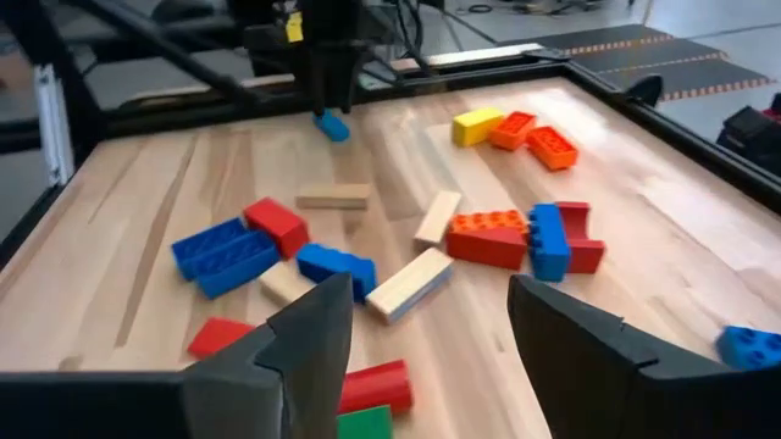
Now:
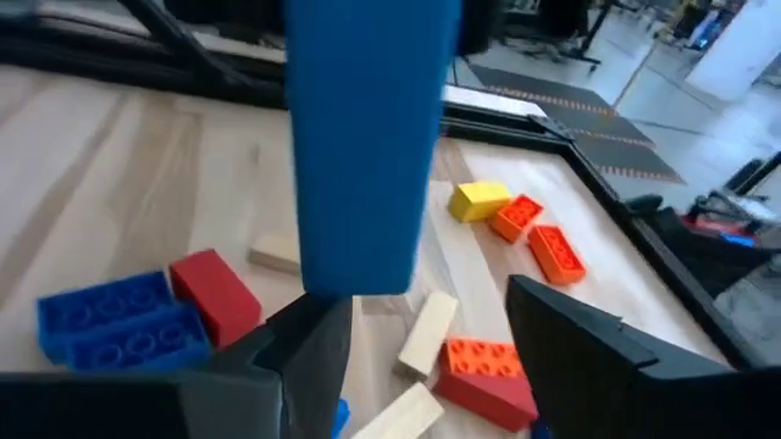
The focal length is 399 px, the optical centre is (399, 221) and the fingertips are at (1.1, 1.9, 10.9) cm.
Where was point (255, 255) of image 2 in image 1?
[300, 201]
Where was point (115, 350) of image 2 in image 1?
[219, 261]
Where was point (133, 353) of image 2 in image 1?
[230, 260]
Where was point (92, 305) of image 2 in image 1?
[201, 241]
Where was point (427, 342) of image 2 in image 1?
[436, 222]
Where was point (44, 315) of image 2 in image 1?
[176, 250]
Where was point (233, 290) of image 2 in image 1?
[286, 216]
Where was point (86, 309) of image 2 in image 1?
[198, 244]
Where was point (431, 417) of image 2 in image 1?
[444, 265]
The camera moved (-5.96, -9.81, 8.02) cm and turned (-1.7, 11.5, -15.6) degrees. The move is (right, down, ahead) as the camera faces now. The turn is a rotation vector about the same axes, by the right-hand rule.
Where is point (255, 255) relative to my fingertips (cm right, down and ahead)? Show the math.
In image 1: (300, 201)
Lens distortion: small
Without the rotation = (300, 201) rotated by (1.7, -11.5, 15.6) degrees = (222, 148)
Parallax in y = 148 - 255 = -107 px
Pixels from centre = 148 - 221 = -73 px
Depth = (focal length × move down - pixels from centre × move ahead) / parallax = (399 × (-9.81) - (-73) × 8.02) / (-107) = (-3914.19 - (-585.46)) / (-107) = -3328.73 / (-107) = 31.1 cm
Right of the camera = (x - centre x) × depth / focal length = (255 - 399) × 31.1 / 399 = -11.2 cm
Down from the camera = (y - centre y) × depth / focal length = (255 - 221) × 31.1 / 399 = 2.7 cm
From the fingertips = (right, down, depth) - fingertips = (-11.2, 2.7, 31.1) - (1.1, 1.9, 10.9) = (-12.3, 0.8, 20.2) cm
Is that point where the fingertips would close? no
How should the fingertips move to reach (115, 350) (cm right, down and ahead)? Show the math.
In image 1: (219, 261)
Lens distortion: small
Without the rotation = (219, 261) rotated by (1.7, -11.5, 15.6) degrees = (109, 186)
Parallax in y = 186 - 350 = -164 px
Pixels from centre = 186 - 221 = -35 px
Depth = (focal length × move down - pixels from centre × move ahead) / parallax = (399 × (-9.81) - (-35) × 8.02) / (-164) = (-3914.19 - (-280.7)) / (-164) = -3633.49 / (-164) = 22.2 cm
Right of the camera ≈ -16.1 cm
Down from the camera ≈ 7.3 cm
From the fingertips = (right, down, depth) - fingertips = (-16.1, 7.3, 22.2) - (1.1, 1.9, 10.9) = (-17.2, 5.4, 11.3) cm
Is that point where the fingertips would close? no
